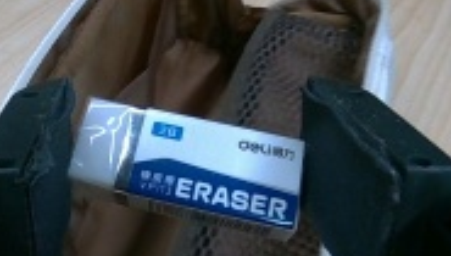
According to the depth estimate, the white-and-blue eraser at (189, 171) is 9.6 centimetres from the camera.
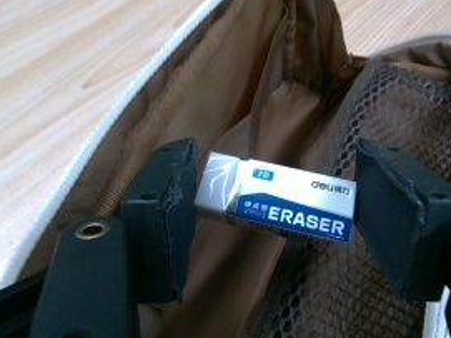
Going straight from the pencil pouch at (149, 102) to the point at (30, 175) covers 13.2 centimetres.
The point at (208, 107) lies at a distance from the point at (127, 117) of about 4.3 centimetres.
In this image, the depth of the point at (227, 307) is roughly 17.1 centimetres.
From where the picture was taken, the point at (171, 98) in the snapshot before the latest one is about 27.3 centimetres away.
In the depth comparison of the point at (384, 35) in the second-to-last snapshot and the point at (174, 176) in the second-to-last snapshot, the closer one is the point at (174, 176) in the second-to-last snapshot.
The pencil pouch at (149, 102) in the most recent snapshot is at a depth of 10.4 centimetres.
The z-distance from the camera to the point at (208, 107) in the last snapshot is 13.5 centimetres.
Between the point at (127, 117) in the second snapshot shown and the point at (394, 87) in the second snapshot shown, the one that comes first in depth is the point at (127, 117) in the second snapshot shown.
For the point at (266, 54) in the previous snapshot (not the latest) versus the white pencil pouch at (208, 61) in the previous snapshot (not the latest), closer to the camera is the point at (266, 54) in the previous snapshot (not the latest).
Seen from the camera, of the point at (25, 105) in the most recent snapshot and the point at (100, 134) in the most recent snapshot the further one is the point at (25, 105) in the most recent snapshot.
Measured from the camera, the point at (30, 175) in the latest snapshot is 20.4 centimetres away.
